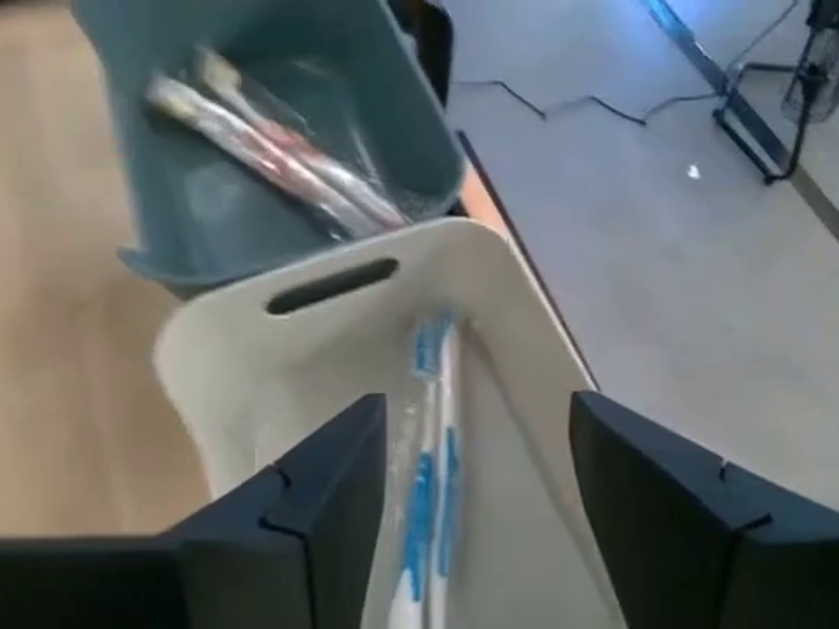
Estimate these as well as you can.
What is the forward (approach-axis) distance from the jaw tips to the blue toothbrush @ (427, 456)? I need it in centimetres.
12.1
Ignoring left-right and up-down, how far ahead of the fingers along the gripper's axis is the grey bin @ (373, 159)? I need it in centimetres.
23.7
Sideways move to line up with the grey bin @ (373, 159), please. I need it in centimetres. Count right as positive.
-4.6
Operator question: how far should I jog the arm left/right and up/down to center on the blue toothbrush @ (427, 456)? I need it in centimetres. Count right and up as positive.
-1.4, -9.5
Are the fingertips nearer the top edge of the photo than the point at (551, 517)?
yes
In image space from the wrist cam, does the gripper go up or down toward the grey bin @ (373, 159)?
up
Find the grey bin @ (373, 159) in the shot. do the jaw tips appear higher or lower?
lower
